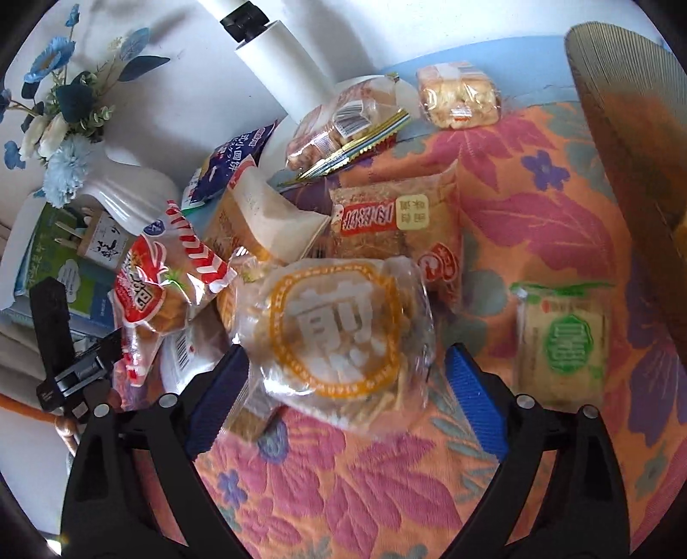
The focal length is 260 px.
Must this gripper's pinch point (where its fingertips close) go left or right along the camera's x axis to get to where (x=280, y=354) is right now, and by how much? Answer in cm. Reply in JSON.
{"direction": "left", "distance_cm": 2.4}

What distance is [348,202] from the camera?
0.417ft

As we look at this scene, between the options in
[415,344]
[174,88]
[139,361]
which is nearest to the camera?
[415,344]

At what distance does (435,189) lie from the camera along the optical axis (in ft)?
0.352

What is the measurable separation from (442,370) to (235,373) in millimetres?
90

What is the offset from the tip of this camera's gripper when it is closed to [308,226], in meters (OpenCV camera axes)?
(-0.019, -0.061, 0.000)

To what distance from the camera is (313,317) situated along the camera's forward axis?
8.9cm

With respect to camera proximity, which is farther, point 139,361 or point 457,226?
point 139,361

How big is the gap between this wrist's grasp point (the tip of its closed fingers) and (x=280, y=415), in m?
0.063

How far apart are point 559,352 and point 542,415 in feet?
0.115

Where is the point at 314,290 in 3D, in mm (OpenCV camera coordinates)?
(-10, 5, 92)

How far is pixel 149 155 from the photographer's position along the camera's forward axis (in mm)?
270

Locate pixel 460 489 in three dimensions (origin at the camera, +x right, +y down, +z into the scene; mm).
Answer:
(55, 100, 85)

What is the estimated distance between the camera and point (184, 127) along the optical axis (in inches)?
9.94

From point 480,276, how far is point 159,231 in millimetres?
199

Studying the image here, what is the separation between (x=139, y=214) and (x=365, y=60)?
324mm

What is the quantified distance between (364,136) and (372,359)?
0.386 ft

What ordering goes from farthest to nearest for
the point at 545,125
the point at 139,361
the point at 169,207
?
the point at 169,207 → the point at 139,361 → the point at 545,125

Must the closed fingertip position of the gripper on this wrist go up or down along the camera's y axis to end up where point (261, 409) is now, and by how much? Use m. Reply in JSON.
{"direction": "down", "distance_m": 0.040}

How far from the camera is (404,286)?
0.092 m

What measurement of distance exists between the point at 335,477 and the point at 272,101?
1.153 feet

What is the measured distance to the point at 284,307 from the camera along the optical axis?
0.092 metres

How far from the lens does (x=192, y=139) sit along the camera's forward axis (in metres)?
0.274

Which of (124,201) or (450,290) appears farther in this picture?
(124,201)

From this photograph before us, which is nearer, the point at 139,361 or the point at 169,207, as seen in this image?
the point at 139,361

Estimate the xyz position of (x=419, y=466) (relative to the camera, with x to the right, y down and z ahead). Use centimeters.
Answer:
(3.6, 9.0, 9.9)

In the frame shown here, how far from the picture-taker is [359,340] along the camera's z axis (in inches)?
3.37
